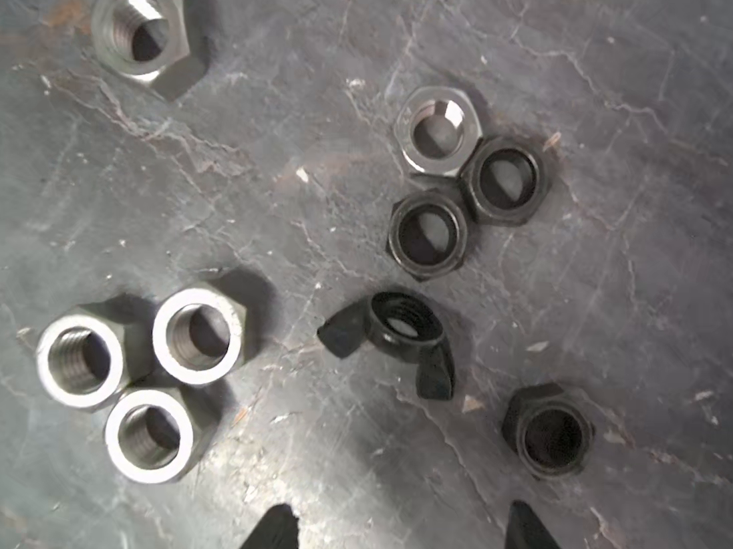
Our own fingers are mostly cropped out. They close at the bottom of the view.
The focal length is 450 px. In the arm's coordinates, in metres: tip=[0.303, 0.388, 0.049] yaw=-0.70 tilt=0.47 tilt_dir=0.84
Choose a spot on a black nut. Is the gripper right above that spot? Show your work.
Black nut: pixel (547, 429)
Going straight down, the gripper lands at: (402, 476)
Error right in the image ~ 0.040 m
Error up in the image ~ 0.015 m
Image right, in the arm's axes = (cos(yaw), sin(yaw)) = (cos(-0.70), sin(-0.70)) = (0.765, -0.644)
Image up, in the arm's axes = (-sin(yaw), cos(yaw)) = (0.644, 0.765)
Move = error right * image right + error up * image up = 0.040 * (0.765, -0.644) + 0.015 * (0.644, 0.765) = (0.040, -0.014) m
Target = tip + move = (0.303, 0.388) + (0.040, -0.014) = (0.343, 0.374) m
Length of the move = sqrt(0.040**2 + (-0.014)**2) = 0.042 m
Lined up (within 0.02 m)? 0.042 >= 0.02, so no
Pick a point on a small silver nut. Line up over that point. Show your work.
Small silver nut: pixel (200, 354)
Going straight down, the gripper lands at: (402, 476)
Error right in the image ~ -0.056 m
Error up in the image ~ 0.032 m
Image right, in the arm's axes = (cos(yaw), sin(yaw)) = (cos(-0.70), sin(-0.70)) = (0.765, -0.644)
Image up, in the arm's axes = (-sin(yaw), cos(yaw)) = (0.644, 0.765)
Move = error right * image right + error up * image up = -0.056 * (0.765, -0.644) + 0.032 * (0.644, 0.765) = (-0.022, 0.061) m
Target = tip + move = (0.303, 0.388) + (-0.022, 0.061) = (0.281, 0.449) m
Length of the move = sqrt((-0.022)**2 + 0.061**2) = 0.065 m
Lined up already (within 0.02 m)? 0.065 >= 0.02, so no
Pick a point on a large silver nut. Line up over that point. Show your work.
Large silver nut: pixel (151, 45)
Going straight down, the gripper lands at: (402, 476)
Error right in the image ~ -0.071 m
Error up in the image ~ 0.112 m
Image right, in the arm's axes = (cos(yaw), sin(yaw)) = (cos(-0.70), sin(-0.70)) = (0.765, -0.644)
Image up, in the arm's axes = (-sin(yaw), cos(yaw)) = (0.644, 0.765)
Move = error right * image right + error up * image up = -0.071 * (0.765, -0.644) + 0.112 * (0.644, 0.765) = (0.018, 0.131) m
Target = tip + move = (0.303, 0.388) + (0.018, 0.131) = (0.321, 0.519) m
Length of the move = sqrt(0.018**2 + 0.131**2) = 0.132 m
Lined up already (within 0.02 m)? 0.132 >= 0.02, so no
